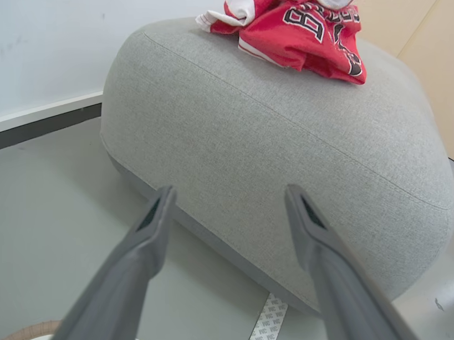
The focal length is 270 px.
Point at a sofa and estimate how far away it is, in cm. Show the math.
Location: (279, 144)
Opposite edges: (142, 27), (436, 257)
Apparent size = √((436 − 142)² + (257 − 27)²) = 373 px
Physical size ≈ 50.8 cm
Distance from the camera = focal length × physical size / apparent size = 270 × 50.8 / 373 = 36.8 cm
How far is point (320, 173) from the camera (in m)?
0.324
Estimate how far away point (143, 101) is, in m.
0.396
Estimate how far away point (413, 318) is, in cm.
57.5
